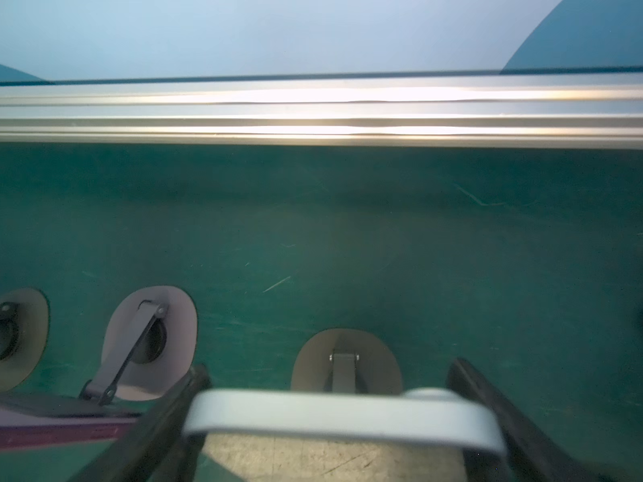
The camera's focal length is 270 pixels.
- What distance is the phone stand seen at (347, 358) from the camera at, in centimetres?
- About 21.0 cm.
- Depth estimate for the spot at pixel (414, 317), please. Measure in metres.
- About 0.216 m.
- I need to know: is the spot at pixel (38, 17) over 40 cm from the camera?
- No.
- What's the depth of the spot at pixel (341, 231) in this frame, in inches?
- About 9.6 in.
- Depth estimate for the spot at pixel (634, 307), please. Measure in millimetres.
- About 199 mm.
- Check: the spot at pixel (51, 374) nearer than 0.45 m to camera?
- Yes.
